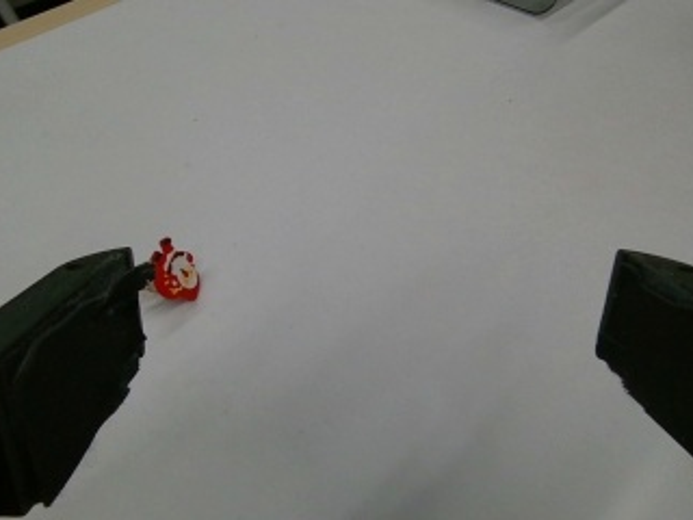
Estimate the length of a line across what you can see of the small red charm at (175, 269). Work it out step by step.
Real span ~ 2.0 cm
Edges: (175, 250), (175, 297)
Apparent span = 297 - 250 = 47 px
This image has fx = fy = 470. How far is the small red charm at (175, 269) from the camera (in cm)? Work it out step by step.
Depth = focal length * real span / apparent span = 470 * 2.0 / 47 = 20.0 cm
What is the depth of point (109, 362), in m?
0.08
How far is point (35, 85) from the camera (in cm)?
32.0
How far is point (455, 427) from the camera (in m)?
0.16
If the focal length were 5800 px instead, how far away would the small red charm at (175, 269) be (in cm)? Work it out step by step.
Depth = focal length * real span / apparent span = 5800 * 2.0 / 47 = 246.8 cm
